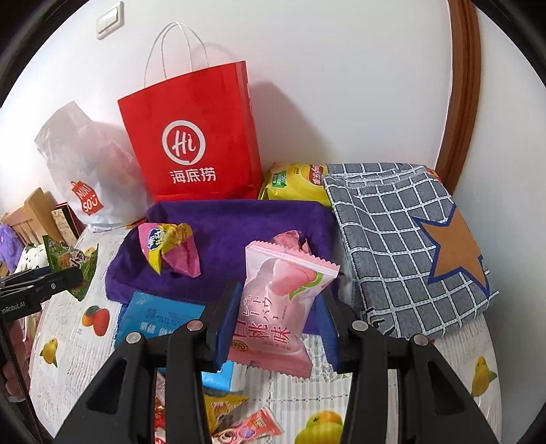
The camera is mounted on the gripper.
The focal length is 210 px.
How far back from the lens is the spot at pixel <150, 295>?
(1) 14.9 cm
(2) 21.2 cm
(2)
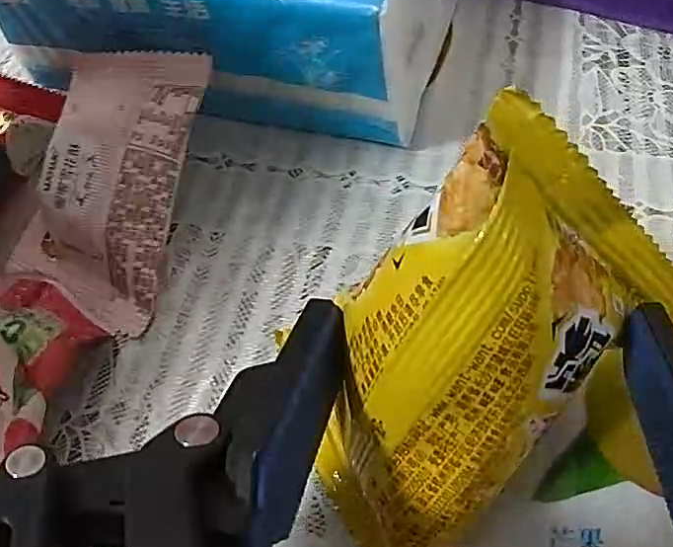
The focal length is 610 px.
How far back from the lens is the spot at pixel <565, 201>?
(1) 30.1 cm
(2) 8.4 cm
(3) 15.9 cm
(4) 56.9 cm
(2)
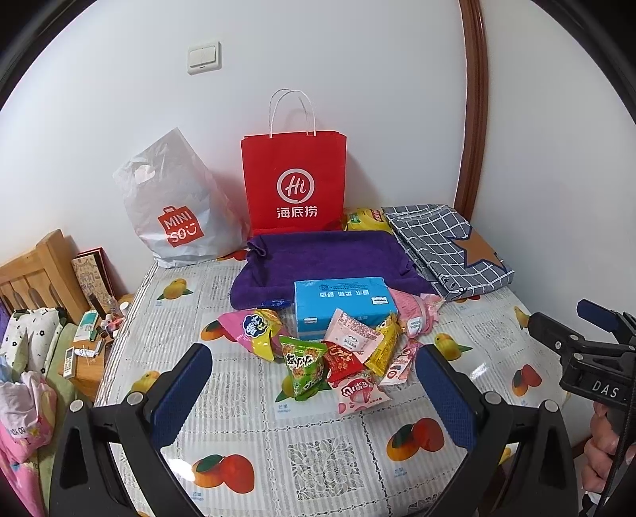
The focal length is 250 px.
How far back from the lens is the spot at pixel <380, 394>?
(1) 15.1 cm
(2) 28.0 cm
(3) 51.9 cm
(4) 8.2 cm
(2)
